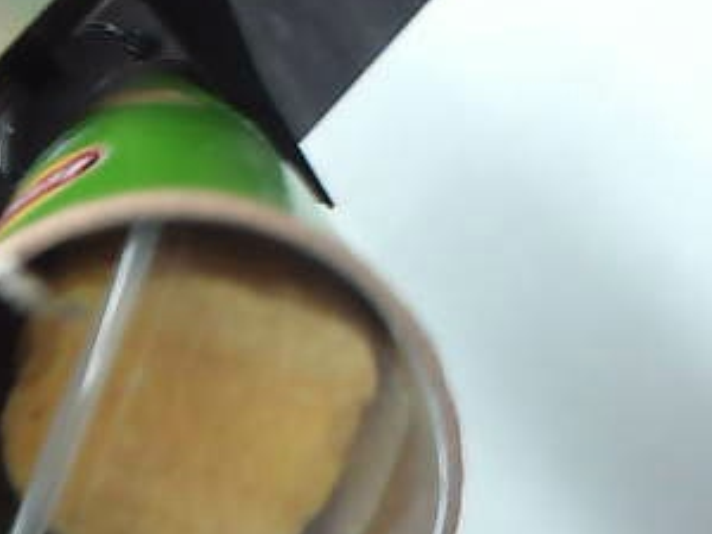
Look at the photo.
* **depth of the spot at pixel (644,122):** 456 mm
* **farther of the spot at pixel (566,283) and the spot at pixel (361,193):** the spot at pixel (361,193)
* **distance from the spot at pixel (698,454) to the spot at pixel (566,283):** 87 mm
